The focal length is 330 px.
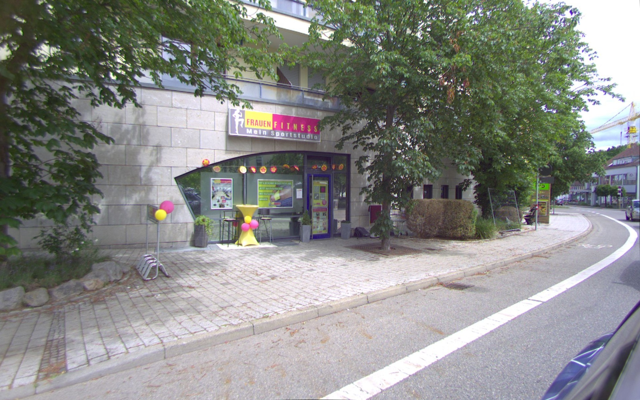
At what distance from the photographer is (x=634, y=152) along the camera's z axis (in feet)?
211

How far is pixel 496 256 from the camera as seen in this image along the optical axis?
8.67m

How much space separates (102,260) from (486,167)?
14399mm

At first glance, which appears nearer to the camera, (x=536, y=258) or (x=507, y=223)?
(x=536, y=258)

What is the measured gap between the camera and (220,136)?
9.60 m

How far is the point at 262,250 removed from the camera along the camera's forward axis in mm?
8808

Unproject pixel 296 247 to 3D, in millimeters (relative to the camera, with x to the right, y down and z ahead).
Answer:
(-542, 1403, 9414)

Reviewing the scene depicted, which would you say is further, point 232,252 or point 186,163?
point 186,163

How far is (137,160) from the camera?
873 centimetres

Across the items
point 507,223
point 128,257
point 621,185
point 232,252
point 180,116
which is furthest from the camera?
point 621,185

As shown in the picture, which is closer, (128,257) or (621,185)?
(128,257)

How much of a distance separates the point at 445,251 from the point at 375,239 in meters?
2.50

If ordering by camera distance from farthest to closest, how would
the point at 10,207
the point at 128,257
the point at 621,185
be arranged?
the point at 621,185
the point at 128,257
the point at 10,207

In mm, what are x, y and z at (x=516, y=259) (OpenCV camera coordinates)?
(5222, 1585, 8620)

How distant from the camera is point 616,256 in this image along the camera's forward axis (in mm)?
8702

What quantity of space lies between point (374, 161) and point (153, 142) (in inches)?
256

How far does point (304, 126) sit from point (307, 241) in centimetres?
353

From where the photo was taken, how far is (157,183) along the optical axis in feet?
29.4

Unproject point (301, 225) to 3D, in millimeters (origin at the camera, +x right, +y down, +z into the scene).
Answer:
(-465, 901, 10617)

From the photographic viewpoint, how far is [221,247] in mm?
9004

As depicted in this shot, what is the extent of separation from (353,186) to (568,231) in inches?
432

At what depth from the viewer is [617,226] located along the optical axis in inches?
724

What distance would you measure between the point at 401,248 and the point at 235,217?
4998mm
